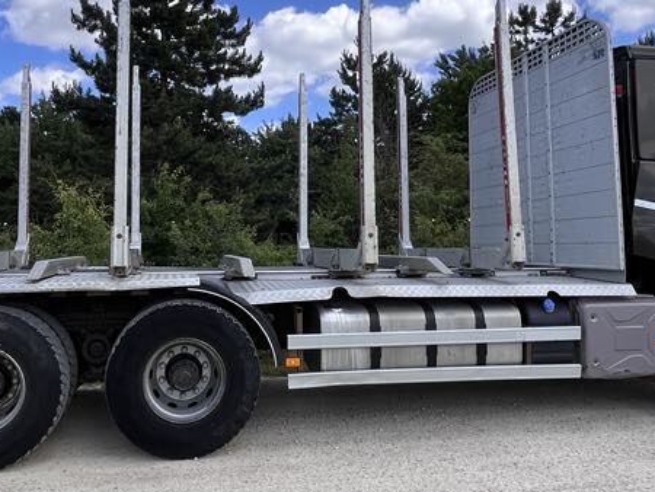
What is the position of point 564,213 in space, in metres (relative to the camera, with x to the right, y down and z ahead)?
(2.10, -0.33, 6.30)

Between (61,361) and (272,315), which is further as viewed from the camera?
(272,315)

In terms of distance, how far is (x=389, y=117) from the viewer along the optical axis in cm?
2321

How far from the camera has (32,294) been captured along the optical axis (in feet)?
14.4

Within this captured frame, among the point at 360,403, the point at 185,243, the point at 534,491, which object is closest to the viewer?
the point at 534,491

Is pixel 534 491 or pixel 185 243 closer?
pixel 534 491

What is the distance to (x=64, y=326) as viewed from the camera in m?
4.58

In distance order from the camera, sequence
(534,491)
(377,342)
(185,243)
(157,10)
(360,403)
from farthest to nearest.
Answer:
(157,10)
(185,243)
(360,403)
(377,342)
(534,491)

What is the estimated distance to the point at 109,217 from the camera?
12.1 meters

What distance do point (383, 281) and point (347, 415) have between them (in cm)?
112

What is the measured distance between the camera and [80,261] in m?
6.49

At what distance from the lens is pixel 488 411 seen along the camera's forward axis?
18.7 feet

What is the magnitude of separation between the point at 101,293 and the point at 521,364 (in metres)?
3.14

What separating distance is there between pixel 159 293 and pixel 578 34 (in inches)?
167

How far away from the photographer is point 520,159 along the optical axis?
6.89m

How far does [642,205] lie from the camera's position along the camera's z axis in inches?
225

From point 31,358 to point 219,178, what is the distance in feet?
43.3

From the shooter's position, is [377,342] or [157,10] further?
[157,10]

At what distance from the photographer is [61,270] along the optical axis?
230 inches

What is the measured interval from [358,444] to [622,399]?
8.70 feet

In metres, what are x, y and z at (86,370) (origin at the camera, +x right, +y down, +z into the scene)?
(-1.73, 0.87, 4.75)

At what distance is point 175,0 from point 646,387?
584 inches

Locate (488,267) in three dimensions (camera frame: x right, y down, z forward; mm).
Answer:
(1573, 178, 6961)
